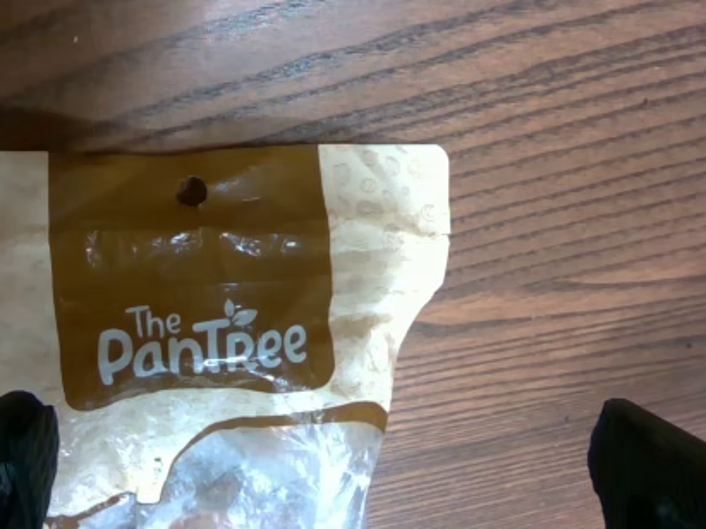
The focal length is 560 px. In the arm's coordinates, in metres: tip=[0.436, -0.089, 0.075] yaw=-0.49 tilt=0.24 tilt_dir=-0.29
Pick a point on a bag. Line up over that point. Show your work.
Bag: pixel (193, 304)
Where the gripper would land: (262, 277)
Offset right in the picture ≈ -0.017 m
Offset up in the picture ≈ -0.004 m
Picture right, in the arm's axes = (cos(yaw), sin(yaw)) = (cos(-0.49), sin(-0.49)) = (0.882, -0.471)
Picture up, in the arm's axes = (-sin(yaw), cos(yaw)) = (0.471, 0.882)
Move = offset right × picture right + offset up × picture up = -0.017 × (0.882, -0.471) + (-0.004) × (0.471, 0.882) = (-0.017, 0.004) m
Target = tip + move = (0.436, -0.089) + (-0.017, 0.004) = (0.419, -0.085) m
Length of the move = √((-0.017)² + 0.004²) = 0.017 m
Lined up to begin with (within 0.02 m)? 0.017 < 0.02, so yes
